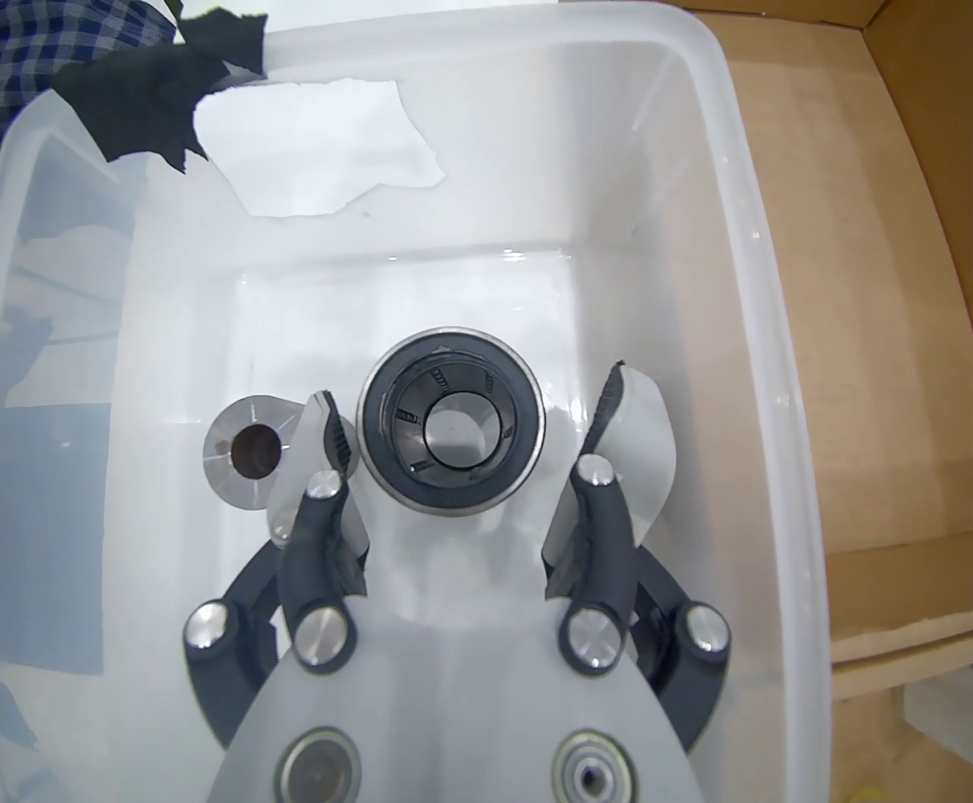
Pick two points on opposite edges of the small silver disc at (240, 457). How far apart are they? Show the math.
Real size ~ 3.6 cm
Opposite edges: (224, 500), (264, 396)
Size in the image = sqrt((264 - 224)**2 + (500 - 396)**2) = 111 px
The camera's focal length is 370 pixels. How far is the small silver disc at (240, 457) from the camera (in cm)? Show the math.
Distance from the camera = focal length * real size / size in the image = 370 * 3.6 / 111 = 12.0 cm
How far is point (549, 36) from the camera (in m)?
0.087
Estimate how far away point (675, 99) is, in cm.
9.0
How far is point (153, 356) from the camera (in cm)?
17.9
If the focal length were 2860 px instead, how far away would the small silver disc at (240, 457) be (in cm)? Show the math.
Distance from the camera = focal length * real size / size in the image = 2860 * 3.6 / 111 = 92.8 cm
